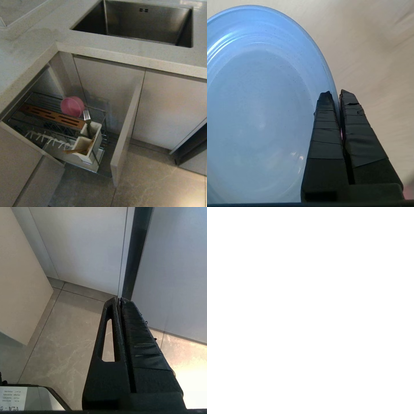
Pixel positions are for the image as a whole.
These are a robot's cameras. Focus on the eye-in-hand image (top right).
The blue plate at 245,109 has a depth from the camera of 18.8 centimetres.
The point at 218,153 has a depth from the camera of 19.5 centimetres.
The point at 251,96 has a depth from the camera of 18.5 centimetres.
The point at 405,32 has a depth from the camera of 34.0 centimetres.
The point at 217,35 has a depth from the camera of 19.4 centimetres.
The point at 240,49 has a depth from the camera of 19.1 centimetres.
